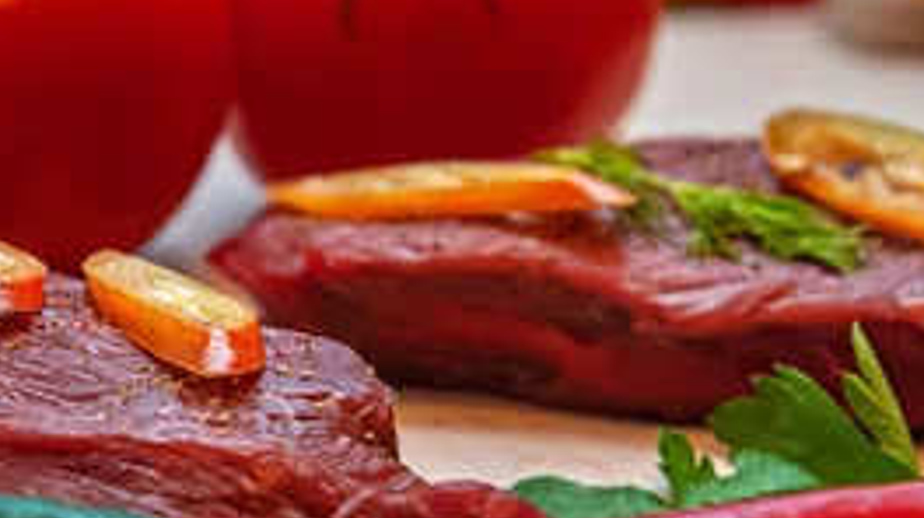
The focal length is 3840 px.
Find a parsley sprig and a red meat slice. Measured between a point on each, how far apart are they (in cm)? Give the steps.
Parsley sprig: at (761, 449), depth ≈ 47.1 cm
Red meat slice: at (19, 397), depth ≈ 46.5 cm
Offset across the image ≈ 9.1 cm
Depth offset = 47.1 - 46.5 = 0.6 cm
Total distance = √(offset across the image² + depth offset²) = √(9.1² + 0.6²) = 9.1 cm
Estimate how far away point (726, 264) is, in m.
0.526
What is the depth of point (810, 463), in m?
0.469
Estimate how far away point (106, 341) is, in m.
0.478
